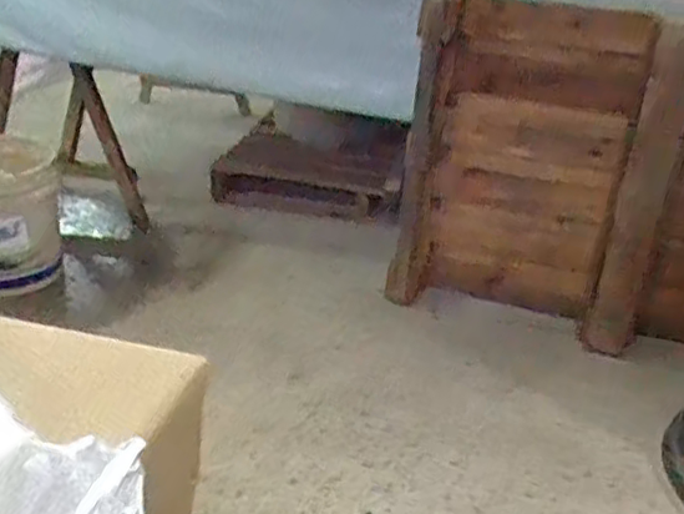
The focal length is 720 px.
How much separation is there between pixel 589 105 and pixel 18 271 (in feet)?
4.527

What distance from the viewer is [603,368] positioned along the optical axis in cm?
168.0

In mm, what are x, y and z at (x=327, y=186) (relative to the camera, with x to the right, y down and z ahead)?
(-50, -237, 2428)

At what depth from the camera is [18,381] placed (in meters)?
0.529

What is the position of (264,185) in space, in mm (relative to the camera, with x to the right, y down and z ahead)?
(-250, -232, 2344)

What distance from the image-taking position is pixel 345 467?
136.2 cm

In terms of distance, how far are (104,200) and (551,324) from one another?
1332 millimetres

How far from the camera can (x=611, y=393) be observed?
1.619m

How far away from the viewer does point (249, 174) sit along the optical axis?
7.687 ft

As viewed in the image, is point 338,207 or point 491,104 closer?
point 491,104

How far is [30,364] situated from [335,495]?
2.887 ft

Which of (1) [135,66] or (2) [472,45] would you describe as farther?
(1) [135,66]

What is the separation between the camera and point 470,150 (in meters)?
1.798

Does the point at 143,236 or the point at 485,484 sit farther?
the point at 143,236

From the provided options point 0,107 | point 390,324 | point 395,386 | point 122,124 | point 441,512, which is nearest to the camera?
point 441,512

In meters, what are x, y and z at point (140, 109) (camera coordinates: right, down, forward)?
(-0.765, -0.560, 2.748)

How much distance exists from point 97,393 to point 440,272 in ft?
4.806

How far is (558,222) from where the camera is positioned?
1.783m

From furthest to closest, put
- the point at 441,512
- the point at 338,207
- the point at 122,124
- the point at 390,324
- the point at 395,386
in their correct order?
the point at 122,124 > the point at 338,207 > the point at 390,324 > the point at 395,386 > the point at 441,512

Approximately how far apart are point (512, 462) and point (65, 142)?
161.5 centimetres

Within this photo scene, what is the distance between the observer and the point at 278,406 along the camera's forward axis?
1506 millimetres

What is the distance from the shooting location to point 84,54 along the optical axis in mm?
2116

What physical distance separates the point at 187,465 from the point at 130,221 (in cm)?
166.9
